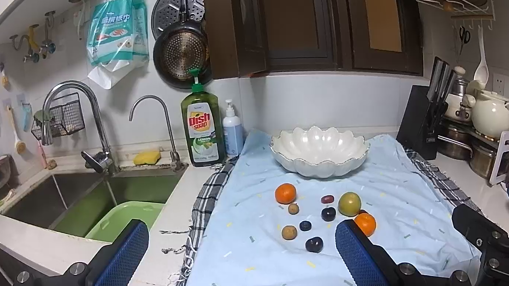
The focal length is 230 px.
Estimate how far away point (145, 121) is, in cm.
77.2
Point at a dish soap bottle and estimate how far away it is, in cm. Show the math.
Pixel: (200, 111)
Edge pixels: (194, 68), (209, 165)
Apparent size = sqrt((209 - 194)^2 + (165 - 68)^2) = 98 px
Real size: about 29.3 cm
Distance from the camera = focal length * real size / apparent size = 230 * 29.3 / 98 = 68.8 cm
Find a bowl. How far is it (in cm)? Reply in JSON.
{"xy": [315, 152], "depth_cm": 68.1}
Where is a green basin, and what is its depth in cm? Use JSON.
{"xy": [120, 215], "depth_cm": 71.2}
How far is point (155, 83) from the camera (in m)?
0.712
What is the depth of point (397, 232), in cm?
32.7
